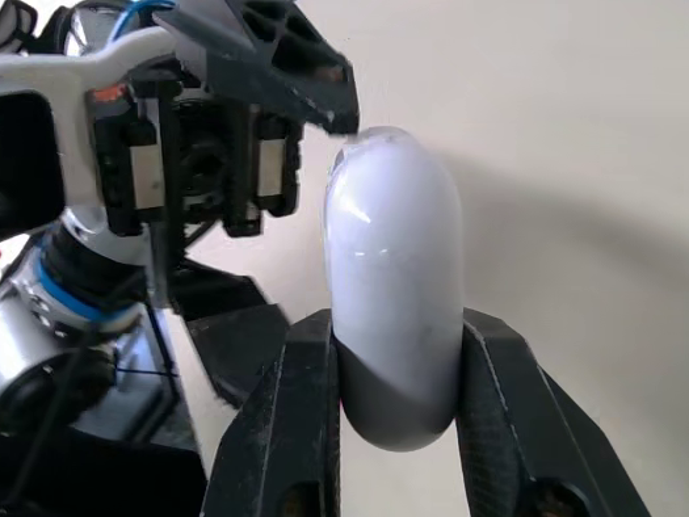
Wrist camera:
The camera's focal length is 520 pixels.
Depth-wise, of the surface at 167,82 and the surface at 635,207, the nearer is the surface at 167,82.
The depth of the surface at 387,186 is 7.5cm.
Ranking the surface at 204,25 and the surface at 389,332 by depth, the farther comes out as the surface at 204,25.
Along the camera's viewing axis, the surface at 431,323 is 7.4cm out.
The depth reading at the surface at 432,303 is 7.4cm.
